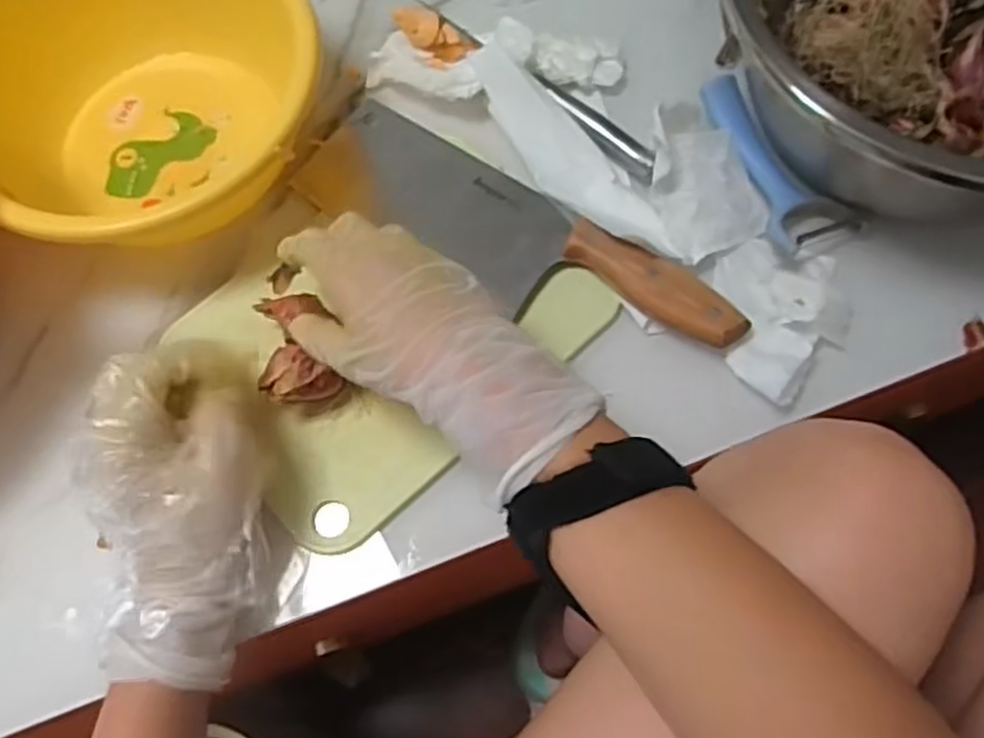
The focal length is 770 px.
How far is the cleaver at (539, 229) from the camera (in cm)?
46.5
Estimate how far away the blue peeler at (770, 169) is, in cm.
47.5
